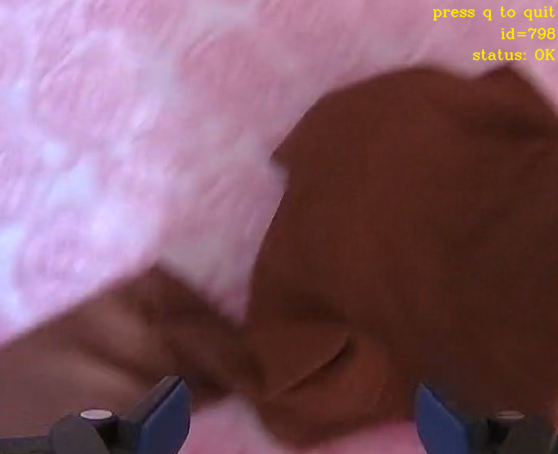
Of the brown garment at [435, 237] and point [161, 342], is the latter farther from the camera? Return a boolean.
false
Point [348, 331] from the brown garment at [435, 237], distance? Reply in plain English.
Best guess: 130 millimetres.
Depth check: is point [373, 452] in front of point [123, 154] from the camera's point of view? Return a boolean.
true
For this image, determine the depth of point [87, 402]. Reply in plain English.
Around 410 millimetres.
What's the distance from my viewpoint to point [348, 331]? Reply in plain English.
It's about 457 millimetres away.
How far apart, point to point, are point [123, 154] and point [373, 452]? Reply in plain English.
It comes to 342 millimetres.
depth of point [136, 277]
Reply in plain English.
466 millimetres or so.
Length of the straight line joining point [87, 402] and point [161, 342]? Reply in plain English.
About 76 millimetres, straight-line.
